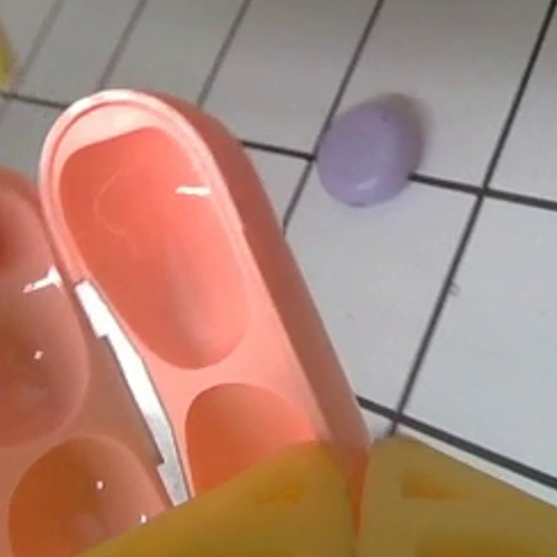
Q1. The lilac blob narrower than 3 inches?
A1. yes

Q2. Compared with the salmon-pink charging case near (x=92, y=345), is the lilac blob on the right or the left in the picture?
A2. right

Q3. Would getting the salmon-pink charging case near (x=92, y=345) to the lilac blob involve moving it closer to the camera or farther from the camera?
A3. farther

